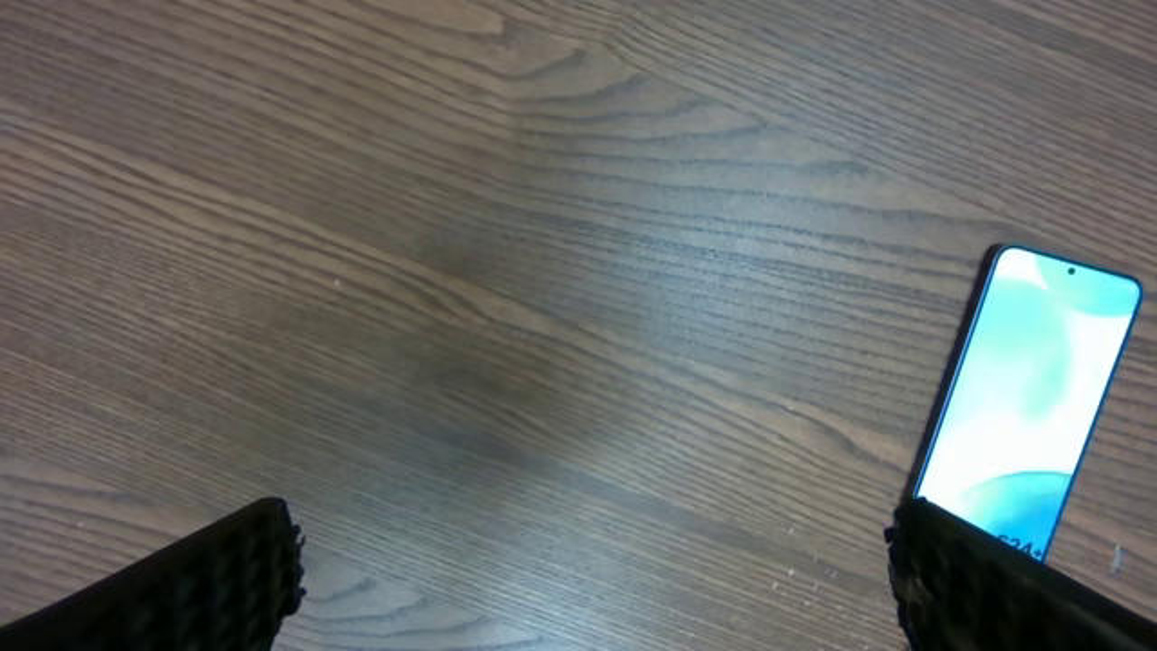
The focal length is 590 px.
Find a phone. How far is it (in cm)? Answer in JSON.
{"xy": [1045, 328], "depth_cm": 28.3}
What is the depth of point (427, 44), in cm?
27.5
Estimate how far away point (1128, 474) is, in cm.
30.1
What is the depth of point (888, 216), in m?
0.286
